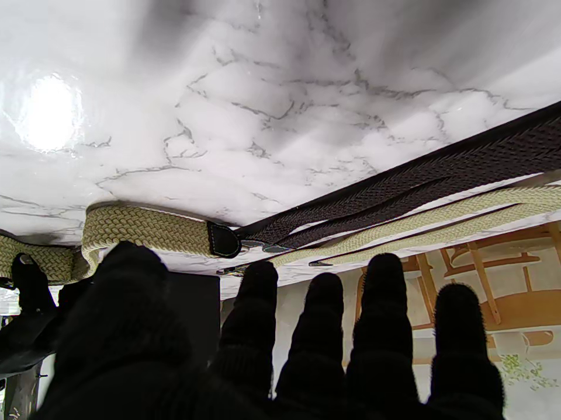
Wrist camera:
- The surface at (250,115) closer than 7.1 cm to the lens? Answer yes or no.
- No
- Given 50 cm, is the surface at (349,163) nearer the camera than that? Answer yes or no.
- Yes
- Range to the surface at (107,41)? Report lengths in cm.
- ~11.6 cm
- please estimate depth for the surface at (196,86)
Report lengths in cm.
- ~13.8 cm
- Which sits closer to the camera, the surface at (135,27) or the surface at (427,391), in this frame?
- The surface at (135,27)
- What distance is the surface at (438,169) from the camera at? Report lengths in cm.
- ~20.6 cm
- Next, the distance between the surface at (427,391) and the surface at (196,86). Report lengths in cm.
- ~63.2 cm
